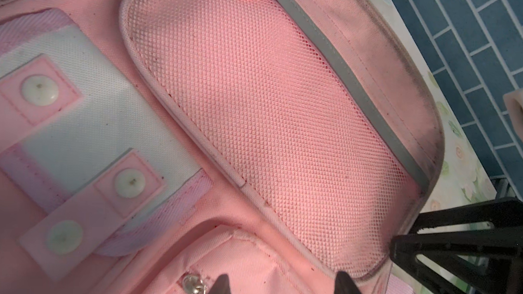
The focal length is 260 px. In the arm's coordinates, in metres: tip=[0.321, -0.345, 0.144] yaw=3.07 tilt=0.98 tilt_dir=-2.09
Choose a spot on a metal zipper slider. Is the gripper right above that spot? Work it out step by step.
Metal zipper slider: at (193, 285)
Going straight down, the gripper lands at: (221, 271)
Gap right in the image ~ -0.013 m
Gap up in the image ~ -0.006 m
Image right, in the arm's axes = (cos(yaw), sin(yaw)) = (cos(3.07), sin(3.07)) = (-0.997, 0.072)
Image up, in the arm's axes = (-sin(yaw), cos(yaw)) = (-0.072, -0.997)
Move = gap right * image right + gap up * image up = -0.013 * (-0.997, 0.072) + (-0.006) * (-0.072, -0.997) = (0.013, 0.005) m
Target = tip + move = (0.321, -0.345) + (0.013, 0.005) = (0.334, -0.340) m
Distance to move = sqrt(0.013**2 + 0.005**2) = 0.014 m
Lined up (within 0.02 m)? 0.014 < 0.02, so yes
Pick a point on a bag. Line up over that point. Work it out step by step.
Bag: at (180, 122)
Going straight down, the gripper lands at: (221, 271)
Gap right in the image ~ -0.031 m
Gap up in the image ~ 0.071 m
Image right, in the arm's axes = (cos(yaw), sin(yaw)) = (cos(3.07), sin(3.07)) = (-0.997, 0.072)
Image up, in the arm's axes = (-sin(yaw), cos(yaw)) = (-0.072, -0.997)
Move = gap right * image right + gap up * image up = -0.031 * (-0.997, 0.072) + 0.071 * (-0.072, -0.997) = (0.026, -0.073) m
Target = tip + move = (0.321, -0.345) + (0.026, -0.073) = (0.347, -0.418) m
Distance to move = sqrt(0.026**2 + (-0.073)**2) = 0.077 m
Lined up to begin with (within 0.02 m)? 0.077 >= 0.02, so no
